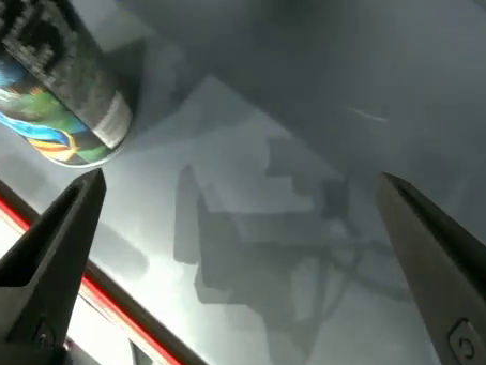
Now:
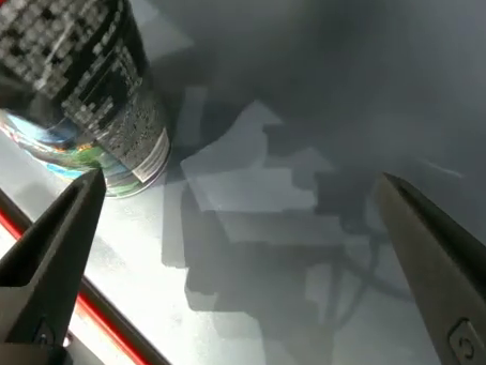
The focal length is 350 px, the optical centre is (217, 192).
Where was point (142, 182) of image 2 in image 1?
[109, 148]
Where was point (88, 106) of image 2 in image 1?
[27, 48]
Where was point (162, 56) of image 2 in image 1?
[120, 38]
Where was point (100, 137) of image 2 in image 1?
[47, 82]
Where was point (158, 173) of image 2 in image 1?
[125, 140]
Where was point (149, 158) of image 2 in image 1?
[108, 120]
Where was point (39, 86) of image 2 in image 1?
out of view
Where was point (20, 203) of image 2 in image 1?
out of view
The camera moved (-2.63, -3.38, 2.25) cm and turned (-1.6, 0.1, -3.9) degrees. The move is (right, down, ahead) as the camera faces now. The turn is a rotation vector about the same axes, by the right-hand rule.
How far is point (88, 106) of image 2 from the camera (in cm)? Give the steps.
Match in image 1: (27, 48)
Lens distortion: small
Without the rotation = (27, 48) rotated by (1.6, -0.1, 3.9) degrees = (35, 23)
Disparity in y = 23 - 106 = -83 px
Pixels from centre = 23 - 192 = -169 px
Depth = (focal length * move down - pixels from centre * move ahead) / disparity = (350 * (-3.38) - (-169) * 2.25) / (-83) = (-1183 - (-380.25)) / (-83) = -802.75 / (-83) = 9.7 cm
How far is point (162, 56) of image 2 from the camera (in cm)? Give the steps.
Match in image 1: (120, 38)
Lens distortion: small
Without the rotation = (120, 38) rotated by (1.6, -0.1, 3.9) degrees = (129, 20)
Disparity in y = 20 - 56 = -36 px
Pixels from centre = 20 - 192 = -172 px
Depth = (focal length * move down - pixels from centre * move ahead) / disparity = (350 * (-3.38) - (-172) * 2.25) / (-36) = (-1183 - (-387)) / (-36) = -796 / (-36) = 22.1 cm
